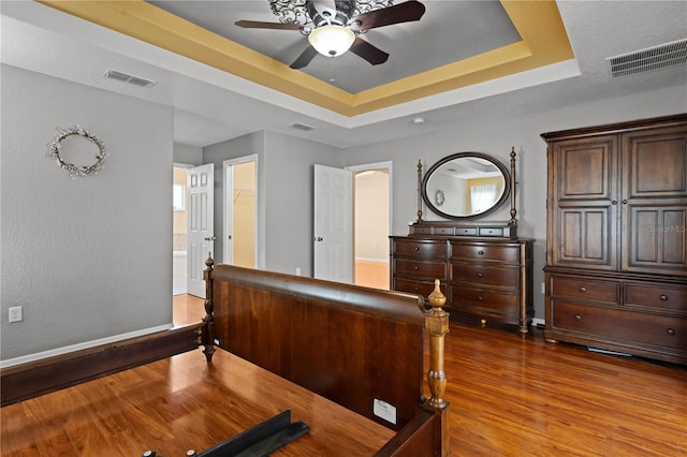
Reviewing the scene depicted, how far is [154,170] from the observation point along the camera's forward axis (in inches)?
149

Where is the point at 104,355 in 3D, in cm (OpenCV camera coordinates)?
(-146, 78, 216)

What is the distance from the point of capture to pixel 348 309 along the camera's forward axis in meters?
1.98

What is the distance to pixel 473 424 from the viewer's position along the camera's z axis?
207 cm

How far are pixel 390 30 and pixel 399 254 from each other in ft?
8.44

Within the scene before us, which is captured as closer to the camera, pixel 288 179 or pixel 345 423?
pixel 345 423

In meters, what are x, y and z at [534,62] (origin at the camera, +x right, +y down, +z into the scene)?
(1.68, -1.46, 3.11)

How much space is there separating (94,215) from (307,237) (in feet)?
8.95

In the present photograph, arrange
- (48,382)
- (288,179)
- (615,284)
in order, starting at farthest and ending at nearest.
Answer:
(288,179) → (615,284) → (48,382)

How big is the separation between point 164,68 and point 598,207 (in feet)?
13.0

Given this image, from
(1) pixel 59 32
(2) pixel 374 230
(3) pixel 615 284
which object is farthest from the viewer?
(2) pixel 374 230

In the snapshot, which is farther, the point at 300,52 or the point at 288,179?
the point at 288,179

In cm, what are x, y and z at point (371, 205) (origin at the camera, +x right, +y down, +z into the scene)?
(85, -69, 1059)

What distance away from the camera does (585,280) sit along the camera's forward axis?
3.24 metres

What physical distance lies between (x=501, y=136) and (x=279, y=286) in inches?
133

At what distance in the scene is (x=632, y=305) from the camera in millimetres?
3008

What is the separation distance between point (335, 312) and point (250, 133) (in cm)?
377

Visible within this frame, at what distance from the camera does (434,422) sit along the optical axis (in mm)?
1542

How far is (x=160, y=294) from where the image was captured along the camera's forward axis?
151 inches

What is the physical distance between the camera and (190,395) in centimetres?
242

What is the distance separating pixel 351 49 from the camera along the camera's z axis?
2.59 metres

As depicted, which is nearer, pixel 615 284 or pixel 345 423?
pixel 345 423

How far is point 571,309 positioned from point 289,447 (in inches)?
112
